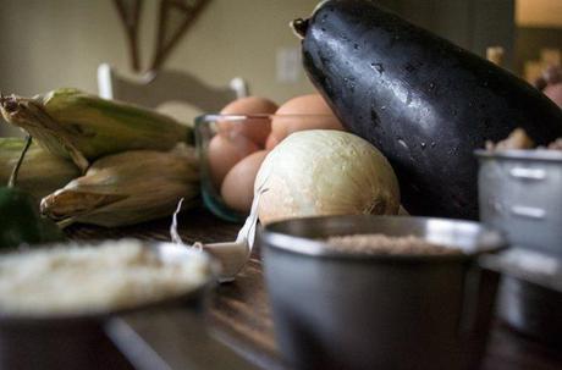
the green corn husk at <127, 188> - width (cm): 5.5
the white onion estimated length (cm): 8.8
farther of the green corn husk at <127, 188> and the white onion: green corn husk
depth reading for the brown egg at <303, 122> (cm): 73.2
